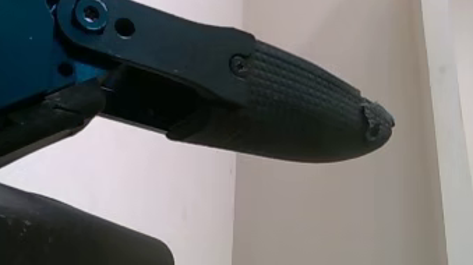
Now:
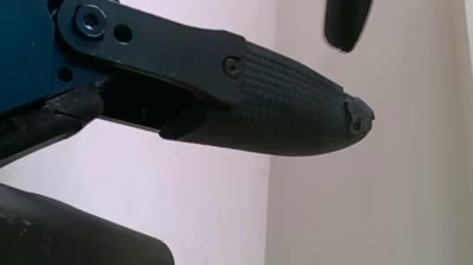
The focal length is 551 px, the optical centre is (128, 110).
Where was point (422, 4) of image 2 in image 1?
[382, 6]
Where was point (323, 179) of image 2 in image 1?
[289, 177]
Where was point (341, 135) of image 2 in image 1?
on the gripper
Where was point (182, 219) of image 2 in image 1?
[147, 217]
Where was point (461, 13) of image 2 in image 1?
[417, 14]
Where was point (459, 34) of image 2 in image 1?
[416, 34]
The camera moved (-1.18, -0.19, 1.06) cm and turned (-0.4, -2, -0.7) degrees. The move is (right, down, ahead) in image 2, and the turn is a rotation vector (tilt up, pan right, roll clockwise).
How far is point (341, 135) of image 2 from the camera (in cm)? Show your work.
In image 1: it moves with the camera, so can't triangulate
Estimated depth ≈ 10.6 cm
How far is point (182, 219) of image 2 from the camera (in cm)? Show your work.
In image 1: (147, 217)
Lens distortion: small
With the camera's turn undone = (147, 217) rotated by (0.4, 2, 0.7) degrees = (165, 214)
Shift in x = 165 − 182 = -17 px
Pixels from centre = 165 − 128 = 37 px
Depth = (focal length × move right − pixels from centre × move ahead) ÷ shift = (551 × (-1.18) − 37 × 1.06) ÷ (-17) = (-650.18 − 39.22) ÷ (-17) = -689.4 ÷ (-17) = 40.6 cm
